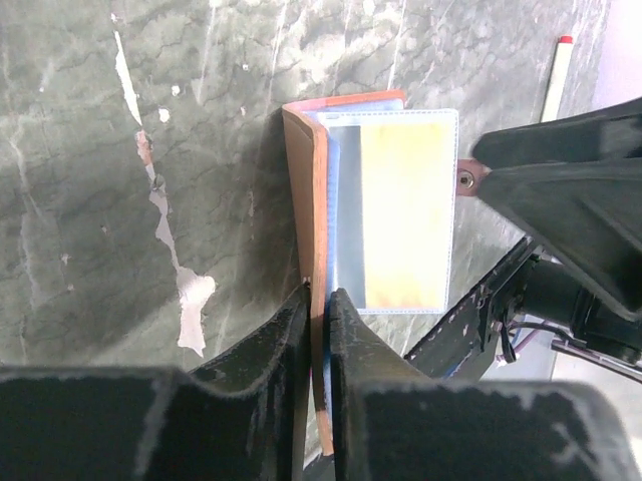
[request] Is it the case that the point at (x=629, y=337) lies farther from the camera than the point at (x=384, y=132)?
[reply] Yes.
